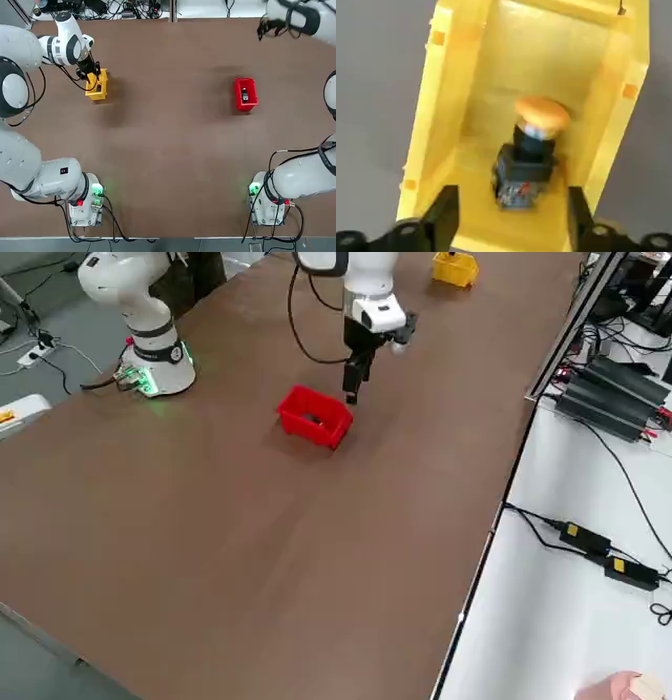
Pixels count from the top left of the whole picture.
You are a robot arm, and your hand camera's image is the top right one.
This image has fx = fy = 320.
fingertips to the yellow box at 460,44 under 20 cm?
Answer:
yep
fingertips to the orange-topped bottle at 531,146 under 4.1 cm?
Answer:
nope
